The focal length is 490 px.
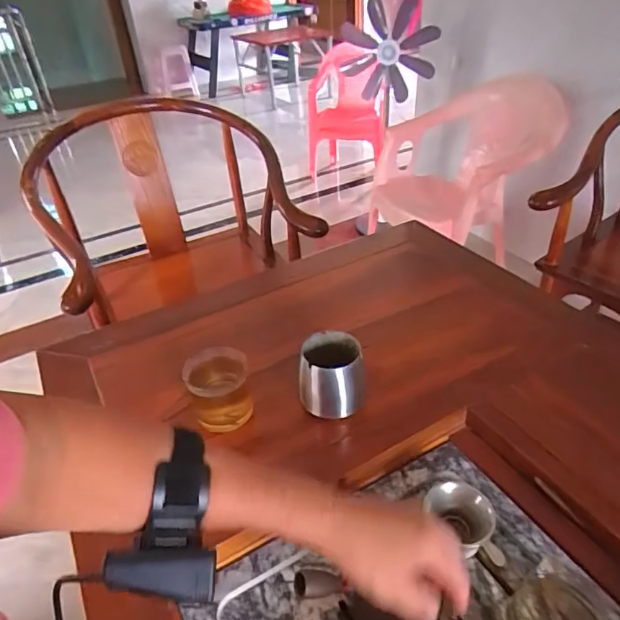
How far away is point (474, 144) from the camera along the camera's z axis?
1782 mm

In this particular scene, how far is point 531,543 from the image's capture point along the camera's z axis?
526mm

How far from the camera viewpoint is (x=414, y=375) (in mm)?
687

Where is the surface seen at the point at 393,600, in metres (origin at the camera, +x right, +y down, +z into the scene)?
(0.059, 0.204, 0.347)

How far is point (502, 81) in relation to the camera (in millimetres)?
1635

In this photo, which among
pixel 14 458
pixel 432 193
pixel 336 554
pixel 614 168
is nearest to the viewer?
pixel 14 458

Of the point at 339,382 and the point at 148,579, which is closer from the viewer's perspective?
the point at 148,579

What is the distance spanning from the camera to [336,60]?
2.672 meters

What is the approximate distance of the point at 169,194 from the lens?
152.8cm

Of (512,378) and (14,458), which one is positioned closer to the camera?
(14,458)

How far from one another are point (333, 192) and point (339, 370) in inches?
91.43

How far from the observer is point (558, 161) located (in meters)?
2.008

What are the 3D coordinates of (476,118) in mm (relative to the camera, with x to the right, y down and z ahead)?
(602, -690, 1775)

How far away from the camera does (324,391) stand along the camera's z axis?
23.80 inches

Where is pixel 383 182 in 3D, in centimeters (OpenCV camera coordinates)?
(30.1, -52.1, 200.4)

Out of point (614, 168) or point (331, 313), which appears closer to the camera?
point (331, 313)

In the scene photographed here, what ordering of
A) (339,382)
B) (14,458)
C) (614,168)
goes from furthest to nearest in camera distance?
(614,168) → (339,382) → (14,458)

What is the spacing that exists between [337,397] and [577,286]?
0.979 meters

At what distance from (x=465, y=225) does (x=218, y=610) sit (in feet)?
4.722

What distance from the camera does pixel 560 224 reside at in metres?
1.266

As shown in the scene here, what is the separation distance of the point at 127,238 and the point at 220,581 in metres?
2.191

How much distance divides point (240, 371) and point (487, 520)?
32.8cm

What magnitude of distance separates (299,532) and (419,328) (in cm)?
48.0
